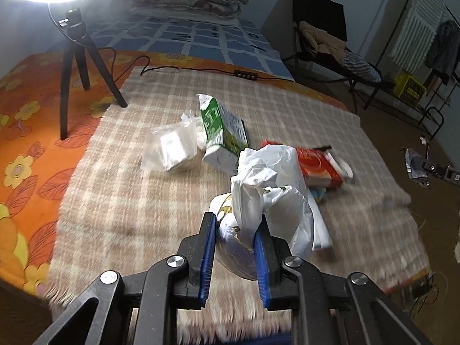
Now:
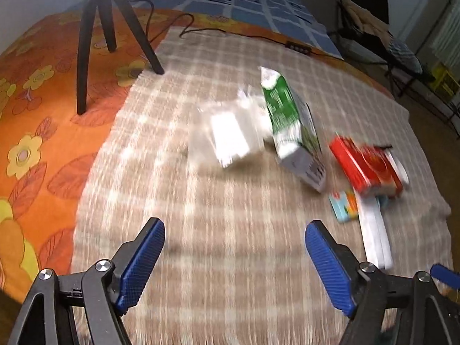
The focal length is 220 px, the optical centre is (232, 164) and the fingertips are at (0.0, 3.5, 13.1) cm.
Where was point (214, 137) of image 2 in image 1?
[162, 151]
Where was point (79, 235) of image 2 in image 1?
[61, 225]
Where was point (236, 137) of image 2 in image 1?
[177, 148]
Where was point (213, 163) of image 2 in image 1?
[161, 169]
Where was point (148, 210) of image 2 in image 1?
[112, 204]
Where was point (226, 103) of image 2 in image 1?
[172, 125]
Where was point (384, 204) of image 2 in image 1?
[321, 195]
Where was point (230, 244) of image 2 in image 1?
[173, 228]
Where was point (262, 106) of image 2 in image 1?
[201, 125]
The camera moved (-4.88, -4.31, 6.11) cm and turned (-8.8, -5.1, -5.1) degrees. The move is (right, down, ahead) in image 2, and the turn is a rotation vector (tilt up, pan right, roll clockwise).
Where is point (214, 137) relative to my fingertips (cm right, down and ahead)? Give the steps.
Same point in image 1: (162, 151)
Lens distortion: too large to triangulate
Depth by eye ≈ 24.5 cm
Right of the camera = (x - centre x) * depth / focal length = (214 - 232) * 24.5 / 220 = -2.0 cm
Down from the camera = (y - centre y) * depth / focal length = (137 - 164) * 24.5 / 220 = -3.0 cm
From the fingertips = (right, down, depth) - fingertips = (-2.0, -3.0, 24.5) - (0.0, 3.5, 13.1) = (-2.0, -6.5, 11.4) cm
Between the fingers? no
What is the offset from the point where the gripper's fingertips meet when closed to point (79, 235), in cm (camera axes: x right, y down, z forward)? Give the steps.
Same point in image 1: (61, 225)
Lens distortion: large, but it mostly cancels out here
With the camera's turn undone = (61, 225) rotated by (8.8, 5.1, 5.1) degrees = (91, 174)
Shift in y = 174 - 235 = -61 px
Pixels from centre = 174 - 164 = 10 px
Depth = (focal length * move down - pixels from centre * move ahead) / shift = (220 * (-4.31) - 10 * 6.11) / (-61) = (-948.2 - 61.1) / (-61) = -1009.3 / (-61) = 16.5 cm
Right of the camera ≈ -14.8 cm
Down from the camera ≈ 6.9 cm
From the fingertips = (right, down, depth) - fingertips = (-14.8, 6.9, 16.5) - (0.0, 3.5, 13.1) = (-14.8, 3.4, 3.4) cm
Between the fingers? no
